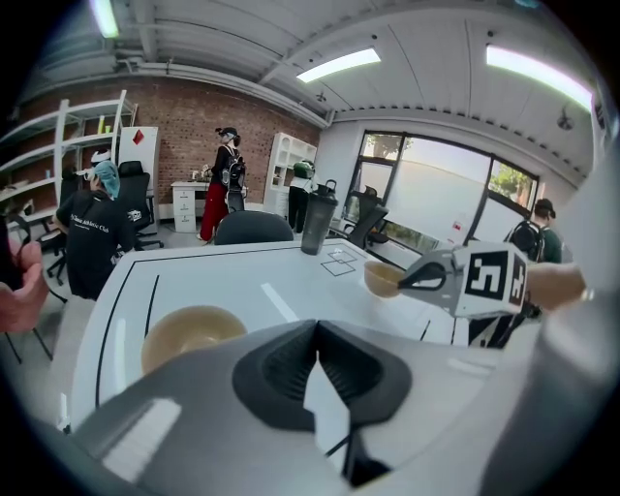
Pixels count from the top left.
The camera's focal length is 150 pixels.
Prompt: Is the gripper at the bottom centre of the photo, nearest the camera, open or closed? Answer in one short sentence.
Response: Its dark fingertips meet at the tip, so it looks closed or nearly closed.

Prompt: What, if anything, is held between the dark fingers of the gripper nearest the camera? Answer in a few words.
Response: Nothing that can be seen

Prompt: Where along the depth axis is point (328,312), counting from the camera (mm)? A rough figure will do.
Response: 263 mm

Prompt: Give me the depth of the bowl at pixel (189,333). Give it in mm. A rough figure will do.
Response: 128 mm

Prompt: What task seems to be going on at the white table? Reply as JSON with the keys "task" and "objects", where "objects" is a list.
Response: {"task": "handling bowls on a table with grippers", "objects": ["bowl", "bowl"]}

